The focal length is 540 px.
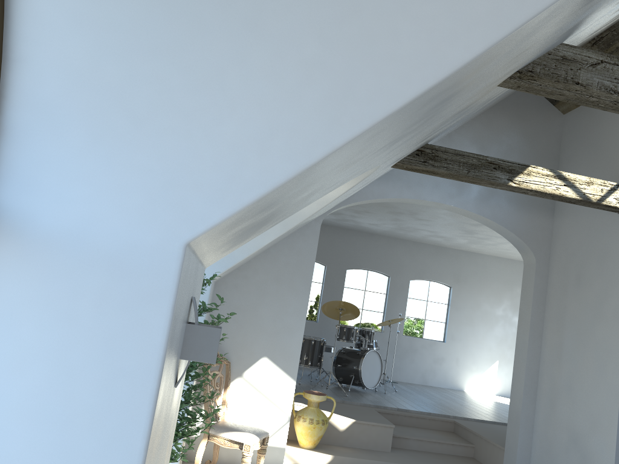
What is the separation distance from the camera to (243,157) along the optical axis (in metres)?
1.38

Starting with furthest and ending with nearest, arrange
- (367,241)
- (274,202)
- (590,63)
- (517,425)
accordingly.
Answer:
1. (367,241)
2. (517,425)
3. (590,63)
4. (274,202)

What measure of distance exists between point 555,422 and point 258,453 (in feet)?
10.3

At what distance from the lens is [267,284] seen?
5.73 m

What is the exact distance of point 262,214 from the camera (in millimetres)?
1791

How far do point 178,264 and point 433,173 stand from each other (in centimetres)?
393

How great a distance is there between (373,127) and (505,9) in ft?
1.36

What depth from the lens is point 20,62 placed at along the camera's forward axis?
128 centimetres

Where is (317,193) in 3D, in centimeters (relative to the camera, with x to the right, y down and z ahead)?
(3, -17, 240)

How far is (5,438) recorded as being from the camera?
48.8 inches

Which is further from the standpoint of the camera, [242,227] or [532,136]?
[532,136]

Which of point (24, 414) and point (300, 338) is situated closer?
point (24, 414)

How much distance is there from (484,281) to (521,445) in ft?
19.6

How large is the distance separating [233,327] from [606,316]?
371 centimetres

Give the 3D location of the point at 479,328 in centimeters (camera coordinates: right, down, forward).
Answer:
(363, 208, 1147)

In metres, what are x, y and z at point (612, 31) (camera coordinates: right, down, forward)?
(2.91, -1.93, 5.15)

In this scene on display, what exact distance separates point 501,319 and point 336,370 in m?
4.65

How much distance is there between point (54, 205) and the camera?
1.31 meters

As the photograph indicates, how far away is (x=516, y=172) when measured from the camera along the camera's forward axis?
16.3 ft

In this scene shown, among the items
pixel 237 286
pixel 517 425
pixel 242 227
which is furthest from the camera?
pixel 517 425

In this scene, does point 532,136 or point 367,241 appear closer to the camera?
point 532,136

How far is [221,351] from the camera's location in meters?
5.58

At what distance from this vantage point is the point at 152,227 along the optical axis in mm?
1346
